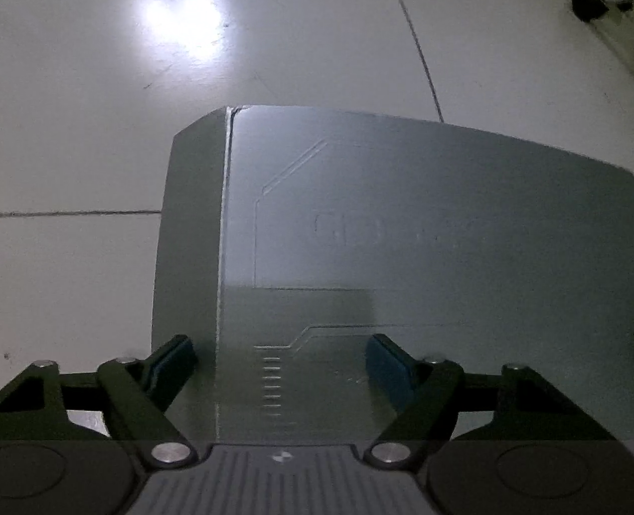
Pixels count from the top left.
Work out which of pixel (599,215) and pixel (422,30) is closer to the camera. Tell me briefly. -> Pixel (599,215), I think.
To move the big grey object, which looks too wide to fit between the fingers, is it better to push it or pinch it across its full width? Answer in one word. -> Push
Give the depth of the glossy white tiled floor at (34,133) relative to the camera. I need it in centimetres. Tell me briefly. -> Close to 20.7 centimeters.
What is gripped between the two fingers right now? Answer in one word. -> Nothing
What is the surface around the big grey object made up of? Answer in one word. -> Tiles
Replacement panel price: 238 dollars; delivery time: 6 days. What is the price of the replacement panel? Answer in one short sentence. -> The replacement panel costs 238 dollars.
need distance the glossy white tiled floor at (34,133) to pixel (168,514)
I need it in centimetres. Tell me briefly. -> Close to 28.0 centimeters.
